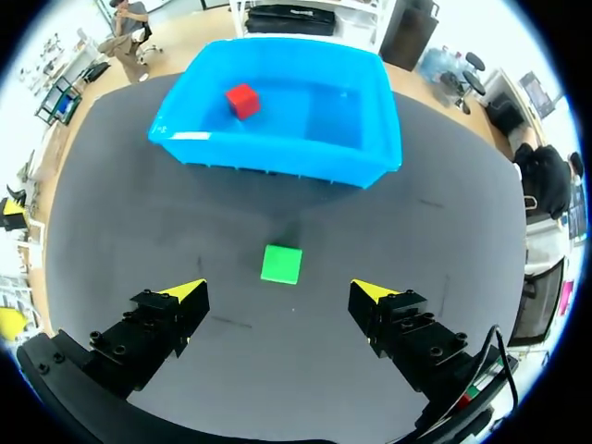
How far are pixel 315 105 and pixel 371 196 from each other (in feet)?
0.435

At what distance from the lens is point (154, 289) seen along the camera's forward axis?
0.585 feet

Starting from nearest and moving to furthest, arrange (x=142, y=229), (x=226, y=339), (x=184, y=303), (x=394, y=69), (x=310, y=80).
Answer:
(x=184, y=303)
(x=226, y=339)
(x=142, y=229)
(x=310, y=80)
(x=394, y=69)

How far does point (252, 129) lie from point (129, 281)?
9.65 inches

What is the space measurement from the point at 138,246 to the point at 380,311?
0.250 m

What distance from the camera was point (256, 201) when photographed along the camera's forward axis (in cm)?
19.9

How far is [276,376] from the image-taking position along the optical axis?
16.1 centimetres

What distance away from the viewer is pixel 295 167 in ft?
0.596

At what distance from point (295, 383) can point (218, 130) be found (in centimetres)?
31.1

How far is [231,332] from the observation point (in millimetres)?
173

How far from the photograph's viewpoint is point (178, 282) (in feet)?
0.598

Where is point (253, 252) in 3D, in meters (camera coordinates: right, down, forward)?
(-0.031, 0.036, 0.190)

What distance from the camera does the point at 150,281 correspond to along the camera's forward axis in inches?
7.09

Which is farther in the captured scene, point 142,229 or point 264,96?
point 264,96

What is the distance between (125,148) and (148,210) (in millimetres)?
130

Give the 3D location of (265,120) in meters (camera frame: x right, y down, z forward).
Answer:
(-0.024, -0.115, 0.216)

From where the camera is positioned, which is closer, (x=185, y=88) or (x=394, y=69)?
(x=185, y=88)

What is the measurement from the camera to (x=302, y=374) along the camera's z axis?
161mm

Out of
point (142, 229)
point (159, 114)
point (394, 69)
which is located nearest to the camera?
point (159, 114)

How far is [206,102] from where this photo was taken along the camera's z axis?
21.3 cm

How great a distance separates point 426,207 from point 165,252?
1.028 ft

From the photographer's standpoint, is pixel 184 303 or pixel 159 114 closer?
pixel 184 303

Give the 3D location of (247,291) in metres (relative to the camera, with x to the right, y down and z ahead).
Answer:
(-0.038, 0.075, 0.181)
